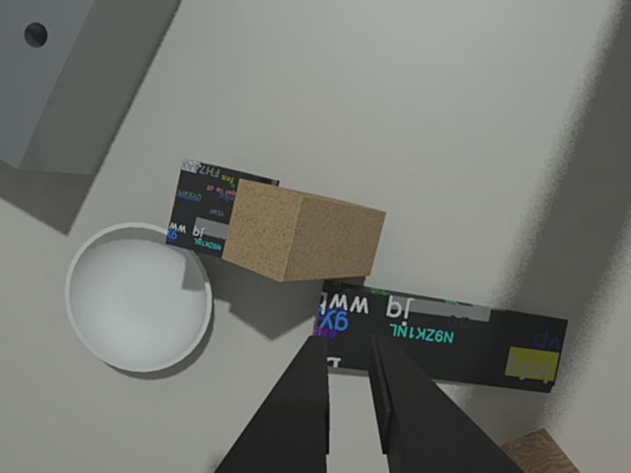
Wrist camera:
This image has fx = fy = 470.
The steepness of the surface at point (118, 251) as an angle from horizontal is 38°.
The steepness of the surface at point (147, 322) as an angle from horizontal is 2°.
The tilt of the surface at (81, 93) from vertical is 0°.
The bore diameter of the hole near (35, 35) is 0.5 in.
